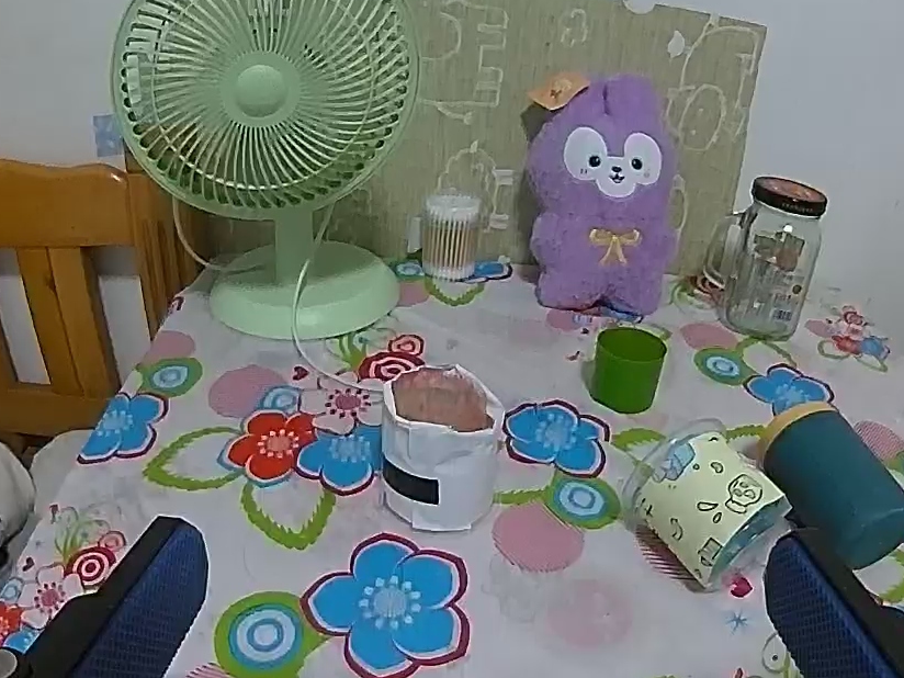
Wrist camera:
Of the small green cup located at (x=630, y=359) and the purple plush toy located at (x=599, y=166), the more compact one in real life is the small green cup.
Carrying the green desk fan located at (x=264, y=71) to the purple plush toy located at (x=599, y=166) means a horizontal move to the right in the frame.
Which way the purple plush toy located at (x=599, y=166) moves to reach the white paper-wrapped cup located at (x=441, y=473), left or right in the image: left.
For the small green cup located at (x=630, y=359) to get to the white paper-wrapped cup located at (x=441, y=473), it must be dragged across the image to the left.
